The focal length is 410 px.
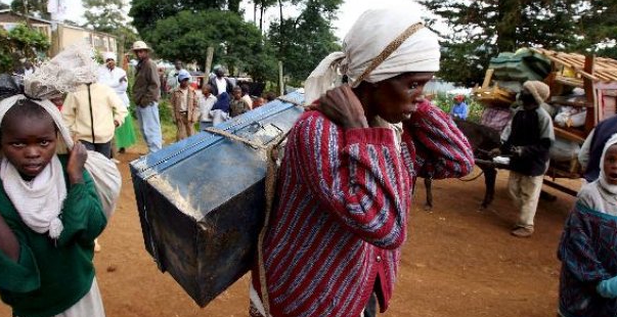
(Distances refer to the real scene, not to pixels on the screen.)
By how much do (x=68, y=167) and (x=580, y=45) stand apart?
14621mm

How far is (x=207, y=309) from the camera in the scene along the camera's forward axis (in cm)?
313

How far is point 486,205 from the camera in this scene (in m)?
6.04

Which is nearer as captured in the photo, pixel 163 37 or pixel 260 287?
pixel 260 287

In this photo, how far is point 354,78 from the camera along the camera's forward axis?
123 cm

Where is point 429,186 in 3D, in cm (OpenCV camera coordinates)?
(172, 40, 581)

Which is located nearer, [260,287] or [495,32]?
[260,287]

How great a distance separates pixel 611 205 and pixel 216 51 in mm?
18214

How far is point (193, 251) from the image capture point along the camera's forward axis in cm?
125

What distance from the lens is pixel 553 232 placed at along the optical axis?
522 centimetres

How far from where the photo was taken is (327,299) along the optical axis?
132cm

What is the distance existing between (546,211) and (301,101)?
221 inches

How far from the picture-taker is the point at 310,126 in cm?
112

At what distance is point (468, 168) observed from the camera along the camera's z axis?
1.53 meters

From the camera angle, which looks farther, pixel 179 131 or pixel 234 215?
pixel 179 131

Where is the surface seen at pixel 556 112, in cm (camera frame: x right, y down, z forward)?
(317, -58, 520)

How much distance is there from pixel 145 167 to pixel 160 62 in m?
21.7

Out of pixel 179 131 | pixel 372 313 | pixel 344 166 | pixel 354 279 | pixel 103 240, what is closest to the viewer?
pixel 344 166

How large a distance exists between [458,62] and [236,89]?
872cm

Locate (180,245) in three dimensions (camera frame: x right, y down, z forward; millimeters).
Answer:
(-406, 278, 1301)

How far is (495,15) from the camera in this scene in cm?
1361

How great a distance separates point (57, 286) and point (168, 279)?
2.03m

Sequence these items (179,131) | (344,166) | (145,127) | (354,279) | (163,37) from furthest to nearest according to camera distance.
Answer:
(163,37), (179,131), (145,127), (354,279), (344,166)
